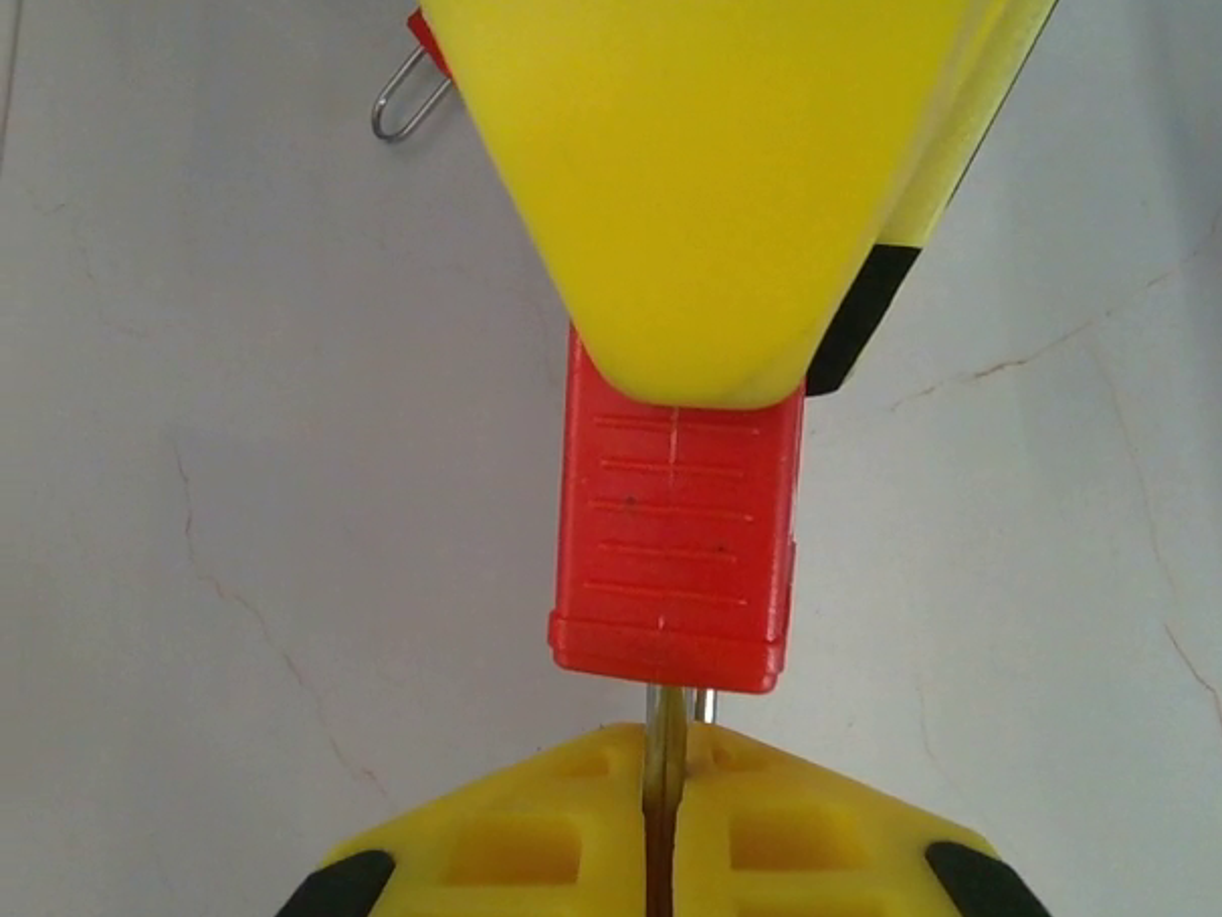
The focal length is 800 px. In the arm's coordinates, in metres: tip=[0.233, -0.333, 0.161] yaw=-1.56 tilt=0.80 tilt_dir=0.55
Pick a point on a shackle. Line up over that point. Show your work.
Shackle: at (661, 711)
Where the gripper would land: (906, 692)
Gap right in the image ≈ 0.008 m, ignoring height (the point only appears left of the landing spot because of the viewpoint)
Gap up in the image ≈ 0.008 m, ignoring height (the point only appears below the landing spot because of the viewpoint)
Image right, in the arm's axes = (cos(yaw), sin(yaw)) = (cos(-1.56), sin(-1.56)) = (0.011, -1.000)
Image up, in the arm's axes = (-sin(yaw), cos(yaw)) = (1.000, 0.011)
Move = gap right × image right + gap up × image up = 0.008 × (0.011, -1.000) + 0.008 × (1.000, 0.011) = (0.008, -0.008) m
Goal = tip + move = (0.233, -0.333) + (0.008, -0.008) = (0.241, -0.341) m
Length of the move = √(0.008² + (-0.008)²) = 0.011 m
Already lined up (within 0.02 m)? 0.011 < 0.02, so yes
